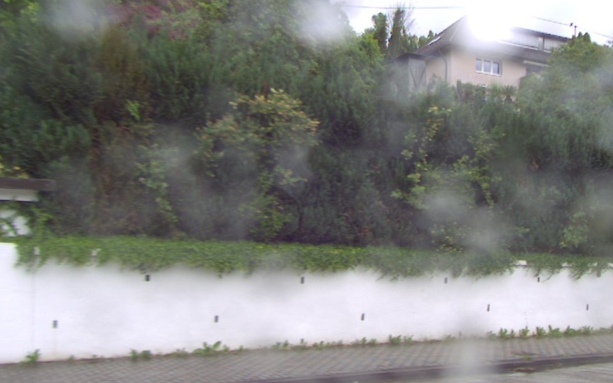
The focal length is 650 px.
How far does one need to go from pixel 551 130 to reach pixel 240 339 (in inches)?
341

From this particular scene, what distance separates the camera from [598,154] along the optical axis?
15.7 meters

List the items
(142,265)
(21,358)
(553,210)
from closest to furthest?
(21,358) < (142,265) < (553,210)

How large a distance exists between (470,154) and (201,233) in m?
5.77

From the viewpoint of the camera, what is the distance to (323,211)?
39.8 ft

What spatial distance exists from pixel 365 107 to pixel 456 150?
2481 millimetres

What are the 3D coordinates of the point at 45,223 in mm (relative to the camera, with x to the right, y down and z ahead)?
(-3957, 479, 9992)

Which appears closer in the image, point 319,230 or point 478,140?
point 319,230

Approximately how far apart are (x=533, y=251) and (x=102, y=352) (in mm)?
9412

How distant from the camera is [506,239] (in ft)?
47.3

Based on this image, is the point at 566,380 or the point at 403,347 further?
the point at 566,380

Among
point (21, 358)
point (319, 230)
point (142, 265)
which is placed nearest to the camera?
point (21, 358)

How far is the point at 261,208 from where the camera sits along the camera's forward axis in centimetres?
1156

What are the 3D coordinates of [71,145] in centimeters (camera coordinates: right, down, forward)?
(-356, -66, 1012)

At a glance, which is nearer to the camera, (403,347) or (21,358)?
(21,358)

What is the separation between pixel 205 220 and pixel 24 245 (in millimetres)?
2819

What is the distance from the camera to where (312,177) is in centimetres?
1199

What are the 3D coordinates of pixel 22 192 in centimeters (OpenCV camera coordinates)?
(-415, 2, 965)

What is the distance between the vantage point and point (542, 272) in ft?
47.3

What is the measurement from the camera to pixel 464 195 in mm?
12966

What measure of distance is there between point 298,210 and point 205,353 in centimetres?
298

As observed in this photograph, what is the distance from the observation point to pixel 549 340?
12425 millimetres

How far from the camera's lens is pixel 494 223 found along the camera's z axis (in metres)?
14.1
